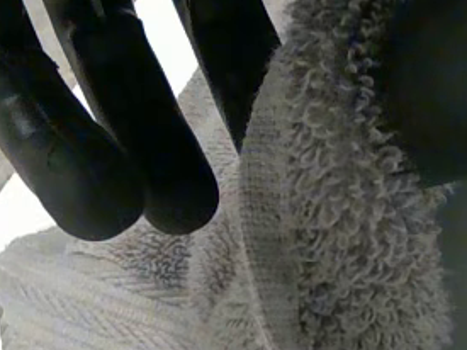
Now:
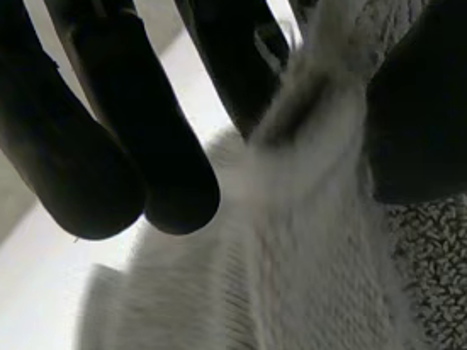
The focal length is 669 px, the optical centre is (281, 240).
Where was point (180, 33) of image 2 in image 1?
hidden
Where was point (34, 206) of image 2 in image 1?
out of view
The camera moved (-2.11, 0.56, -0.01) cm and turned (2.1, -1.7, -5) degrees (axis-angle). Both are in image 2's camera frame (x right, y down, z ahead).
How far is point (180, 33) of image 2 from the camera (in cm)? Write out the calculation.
In image 1: hidden, so can't triangulate
Estimated depth: about 68.4 cm
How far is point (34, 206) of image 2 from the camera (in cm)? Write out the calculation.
In image 1: out of view, so can't triangulate
Estimated depth: about 65.1 cm
